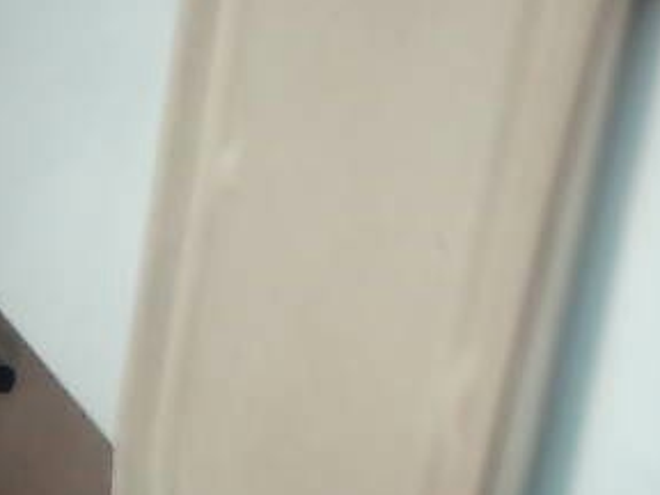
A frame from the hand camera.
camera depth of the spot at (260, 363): 209 mm
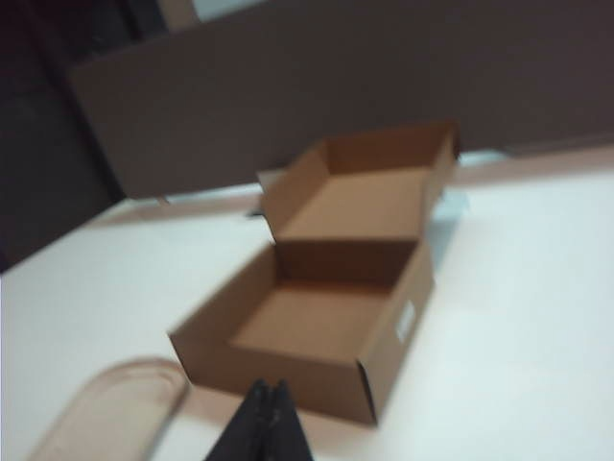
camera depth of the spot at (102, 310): 658 mm
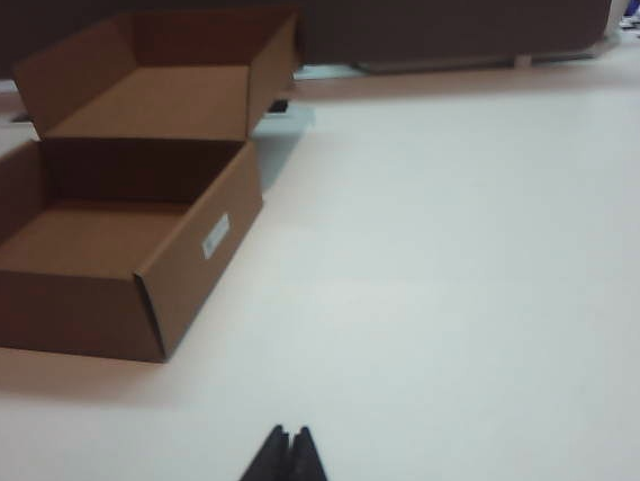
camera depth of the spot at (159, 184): 459 mm
